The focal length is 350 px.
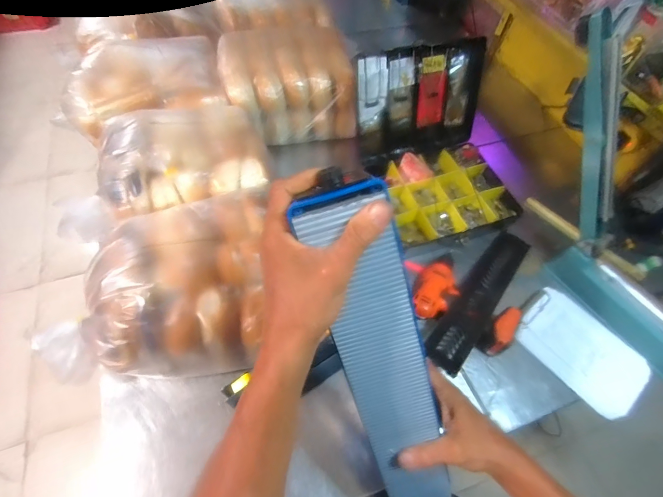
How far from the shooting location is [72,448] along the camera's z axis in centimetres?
109.9

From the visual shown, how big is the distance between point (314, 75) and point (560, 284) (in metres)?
0.673

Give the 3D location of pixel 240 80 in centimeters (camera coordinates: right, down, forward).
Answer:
(-19.1, -35.4, 72.8)

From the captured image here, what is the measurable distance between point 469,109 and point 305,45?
0.409m

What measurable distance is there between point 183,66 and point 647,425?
1.803 m

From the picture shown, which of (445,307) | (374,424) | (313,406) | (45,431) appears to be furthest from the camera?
(45,431)

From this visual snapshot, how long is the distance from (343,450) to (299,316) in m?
0.419

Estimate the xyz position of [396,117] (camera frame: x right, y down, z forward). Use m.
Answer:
(0.145, -0.295, 0.776)

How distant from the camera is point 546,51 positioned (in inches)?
36.21

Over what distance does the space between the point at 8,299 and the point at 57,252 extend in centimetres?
22.8

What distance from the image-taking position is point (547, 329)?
0.662 meters

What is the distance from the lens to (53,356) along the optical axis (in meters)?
0.487

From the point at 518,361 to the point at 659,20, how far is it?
0.728m

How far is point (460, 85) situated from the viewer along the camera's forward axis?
0.775 m

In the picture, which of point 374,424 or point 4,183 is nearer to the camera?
point 374,424

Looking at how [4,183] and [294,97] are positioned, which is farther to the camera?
[4,183]

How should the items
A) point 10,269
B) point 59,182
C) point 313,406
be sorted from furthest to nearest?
point 59,182 > point 10,269 > point 313,406

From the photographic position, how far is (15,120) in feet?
5.067

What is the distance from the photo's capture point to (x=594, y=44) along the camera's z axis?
505 millimetres

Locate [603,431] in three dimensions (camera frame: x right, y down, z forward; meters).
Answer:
(0.973, 0.653, 1.234)

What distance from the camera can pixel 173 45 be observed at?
0.755 m

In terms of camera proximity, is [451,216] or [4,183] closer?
[451,216]

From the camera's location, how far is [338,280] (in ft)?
0.790
